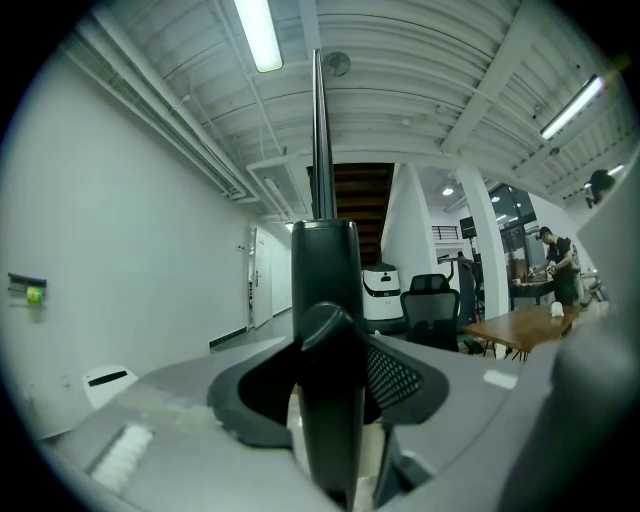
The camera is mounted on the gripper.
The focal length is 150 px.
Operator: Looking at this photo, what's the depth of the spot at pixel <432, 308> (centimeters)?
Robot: 109.2cm
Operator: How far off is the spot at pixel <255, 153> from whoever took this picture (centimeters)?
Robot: 176.0cm
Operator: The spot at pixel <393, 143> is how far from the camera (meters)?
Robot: 1.526m
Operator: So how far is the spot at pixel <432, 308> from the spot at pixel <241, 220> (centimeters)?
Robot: 314.8cm
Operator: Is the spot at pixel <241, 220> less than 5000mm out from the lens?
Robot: yes
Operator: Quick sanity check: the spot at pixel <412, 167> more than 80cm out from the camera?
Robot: yes
